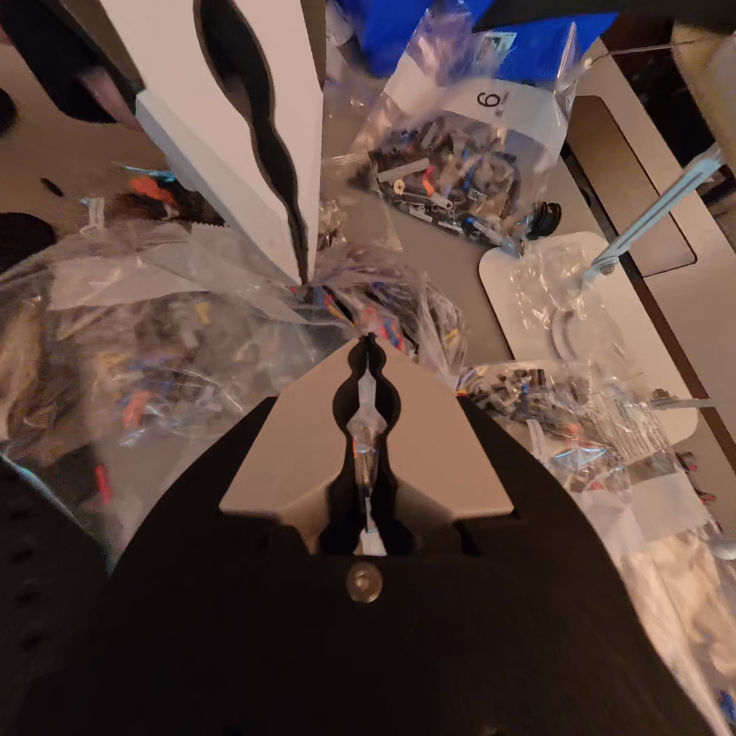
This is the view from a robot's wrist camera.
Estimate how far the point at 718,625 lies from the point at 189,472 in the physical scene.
Roughly 41.3 cm.
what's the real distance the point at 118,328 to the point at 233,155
Approximately 18.1 cm.
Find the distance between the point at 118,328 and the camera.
Its depth is about 21.2 cm.
